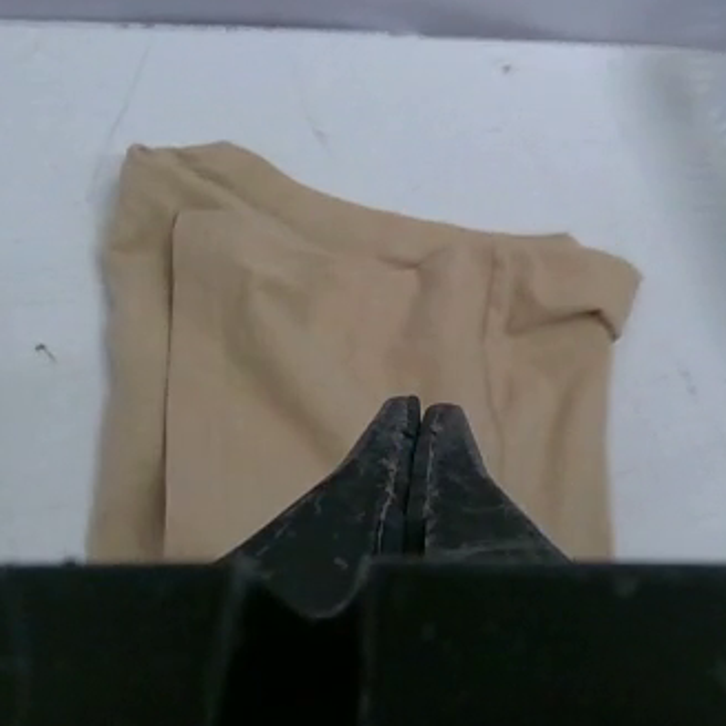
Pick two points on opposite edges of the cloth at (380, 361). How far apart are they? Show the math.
Real size ≈ 23.4 cm
Opposite edges: (109, 349), (606, 371)
Size in the image = √((606 − 109)² + (371 − 349)²) = 497 px
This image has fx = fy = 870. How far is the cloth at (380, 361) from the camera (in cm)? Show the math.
Distance = focal length × real size / size in the image = 870 × 23.4 / 497 = 41.0 cm
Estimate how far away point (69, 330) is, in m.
0.356
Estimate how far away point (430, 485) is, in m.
0.103
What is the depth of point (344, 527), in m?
0.090
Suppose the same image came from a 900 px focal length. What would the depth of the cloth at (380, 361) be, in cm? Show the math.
Distance = focal length × real size / size in the image = 900 × 23.4 / 497 = 42.4 cm
